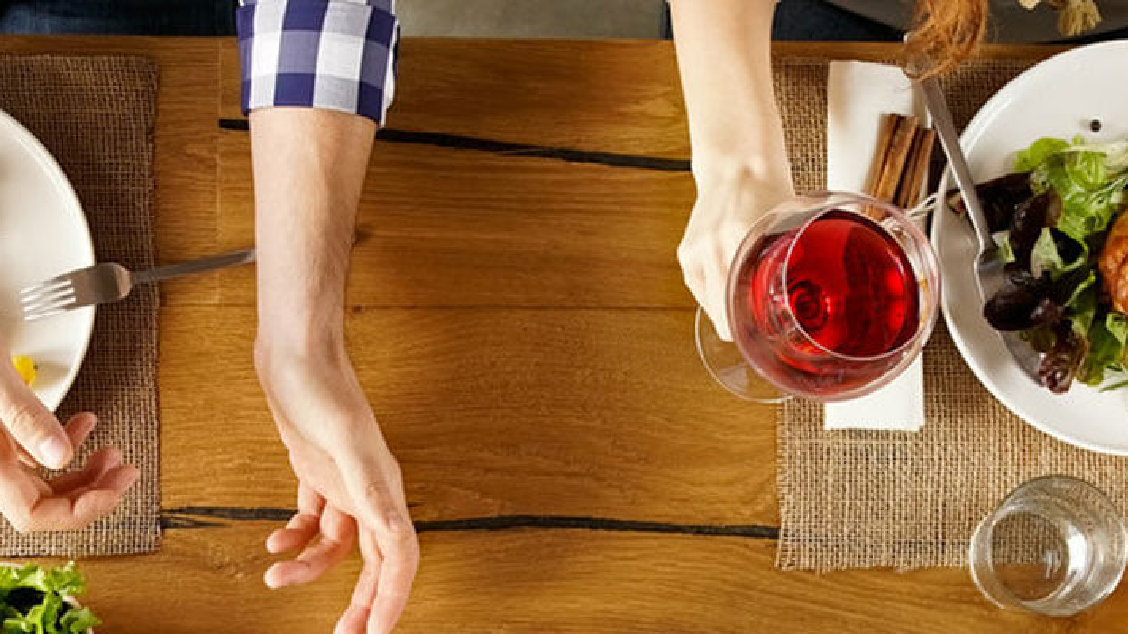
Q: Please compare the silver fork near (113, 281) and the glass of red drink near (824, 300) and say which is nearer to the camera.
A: the glass of red drink
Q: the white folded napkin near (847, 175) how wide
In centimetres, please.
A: around 8.8 centimetres
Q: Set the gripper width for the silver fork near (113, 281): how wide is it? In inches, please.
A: around 0.9 inches
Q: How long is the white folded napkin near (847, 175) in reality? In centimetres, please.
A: around 24.2 centimetres
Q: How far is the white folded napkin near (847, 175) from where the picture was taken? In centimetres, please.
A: around 120.2 centimetres
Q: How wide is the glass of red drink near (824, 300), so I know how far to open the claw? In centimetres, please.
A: around 11.1 centimetres
